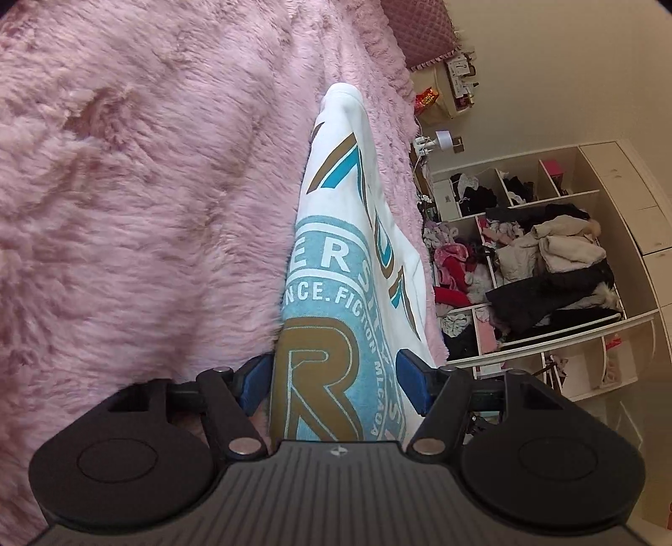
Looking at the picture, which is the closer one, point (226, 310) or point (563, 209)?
point (226, 310)

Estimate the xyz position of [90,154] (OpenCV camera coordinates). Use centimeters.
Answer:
(-7.1, -3.6, 6.4)

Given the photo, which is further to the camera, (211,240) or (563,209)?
(563,209)

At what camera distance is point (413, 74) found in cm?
158.2

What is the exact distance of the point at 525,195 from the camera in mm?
2449

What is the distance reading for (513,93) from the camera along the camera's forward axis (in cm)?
181.0

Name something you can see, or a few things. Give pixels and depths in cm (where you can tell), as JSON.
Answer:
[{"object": "white shirt", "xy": [336, 269]}, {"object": "shaggy pink blanket", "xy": [139, 202], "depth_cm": 8.1}]

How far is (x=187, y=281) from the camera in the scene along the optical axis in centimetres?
9.7

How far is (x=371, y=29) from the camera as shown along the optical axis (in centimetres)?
103.3

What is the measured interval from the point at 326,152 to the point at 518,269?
2232 mm

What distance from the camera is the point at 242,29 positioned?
14.9 cm

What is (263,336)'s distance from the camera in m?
0.131

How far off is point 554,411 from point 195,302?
4.46 inches

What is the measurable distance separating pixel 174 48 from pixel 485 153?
9.432 ft

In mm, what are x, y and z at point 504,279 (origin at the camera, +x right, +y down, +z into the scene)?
(1221, 1, 2061)

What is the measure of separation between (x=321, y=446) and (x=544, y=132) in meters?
3.013

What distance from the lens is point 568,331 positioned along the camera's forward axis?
5.202ft

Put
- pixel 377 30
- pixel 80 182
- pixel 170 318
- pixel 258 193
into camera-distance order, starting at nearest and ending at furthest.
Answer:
1. pixel 80 182
2. pixel 170 318
3. pixel 258 193
4. pixel 377 30
